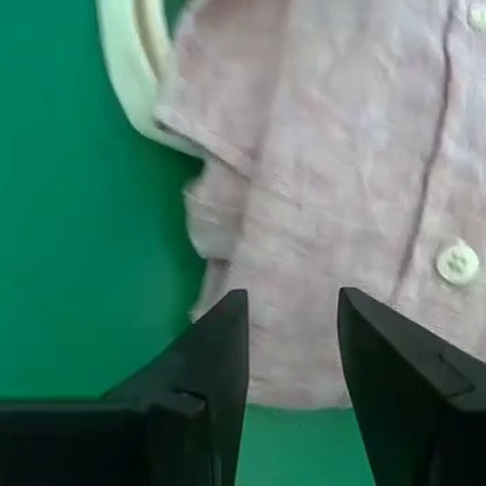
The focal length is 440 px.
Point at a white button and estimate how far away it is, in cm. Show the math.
Position in the image: (458, 262)
Opposite edges: (448, 249), (470, 282)
Size in pixels = sqrt((470 - 448)^2 + (282 - 249)^2) = 40 px
True size ≈ 1.5 cm
Depth = focal length * true size / size in pixels = 440 * 1.5 / 40 = 16.5 cm
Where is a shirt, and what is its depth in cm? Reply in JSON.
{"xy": [436, 135], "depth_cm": 17.1}
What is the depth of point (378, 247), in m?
0.161
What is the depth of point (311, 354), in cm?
15.5
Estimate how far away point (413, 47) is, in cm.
17.6
